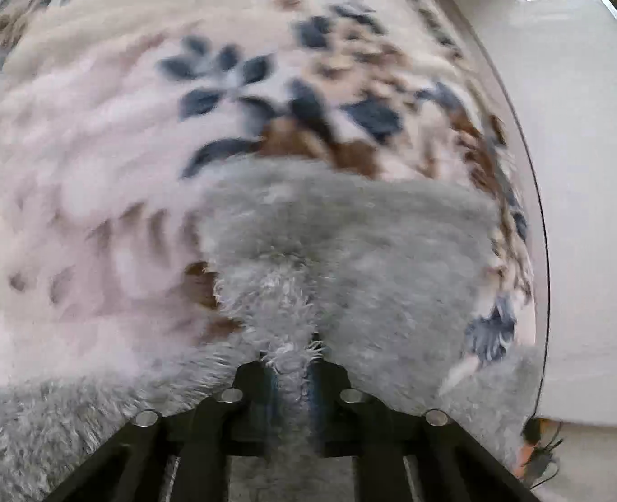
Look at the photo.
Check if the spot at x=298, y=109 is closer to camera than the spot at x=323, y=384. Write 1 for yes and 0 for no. 0
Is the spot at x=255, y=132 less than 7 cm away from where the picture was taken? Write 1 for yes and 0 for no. 0
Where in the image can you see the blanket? x=89, y=166
